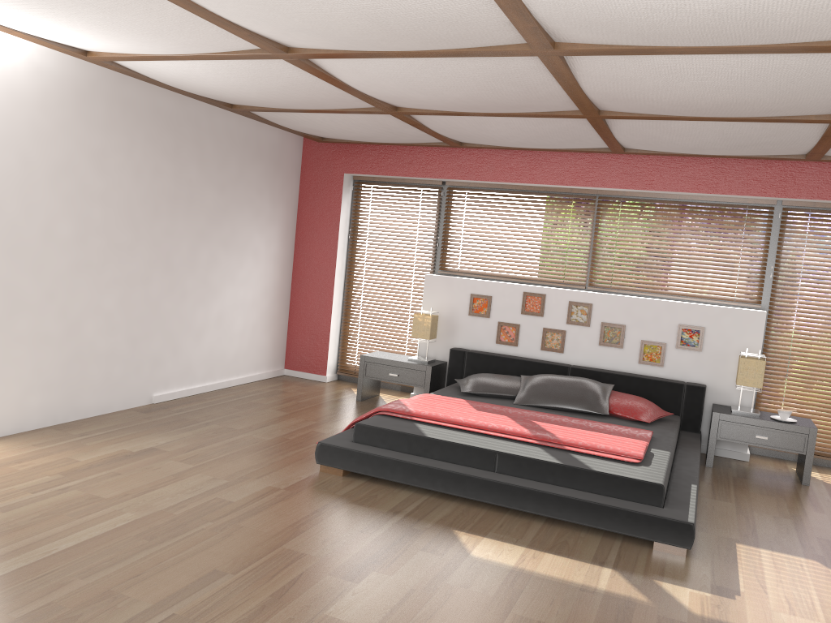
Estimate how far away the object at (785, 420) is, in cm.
535.6
